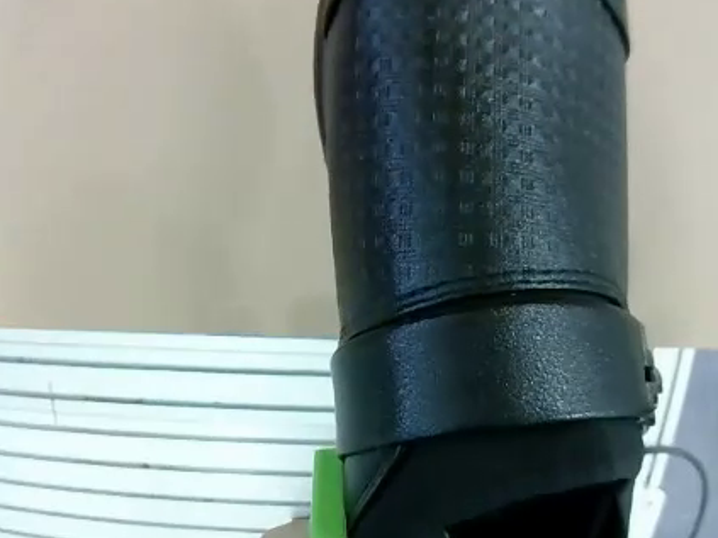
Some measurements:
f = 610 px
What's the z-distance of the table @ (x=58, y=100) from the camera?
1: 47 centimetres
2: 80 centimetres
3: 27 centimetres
3

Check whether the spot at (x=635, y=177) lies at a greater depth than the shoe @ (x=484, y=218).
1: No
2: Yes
2

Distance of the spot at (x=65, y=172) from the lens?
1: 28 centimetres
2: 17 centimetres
1

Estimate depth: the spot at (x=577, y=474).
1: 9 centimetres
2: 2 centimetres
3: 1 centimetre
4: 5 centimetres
1

